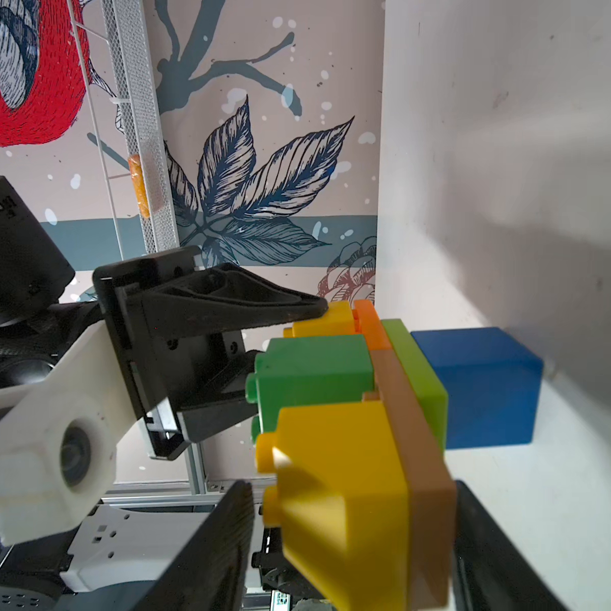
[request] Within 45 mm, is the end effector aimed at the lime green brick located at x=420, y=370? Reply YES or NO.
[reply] YES.
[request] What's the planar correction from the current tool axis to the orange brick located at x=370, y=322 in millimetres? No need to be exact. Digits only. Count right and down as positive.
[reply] [+10, -19]
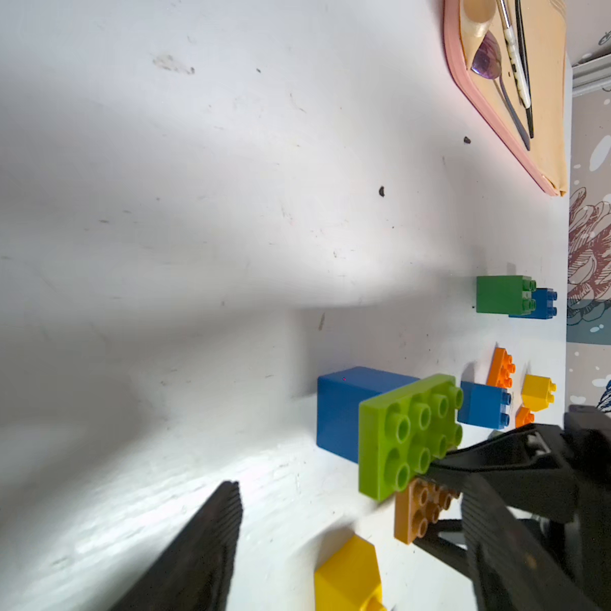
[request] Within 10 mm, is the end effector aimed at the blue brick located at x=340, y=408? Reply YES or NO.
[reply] NO.
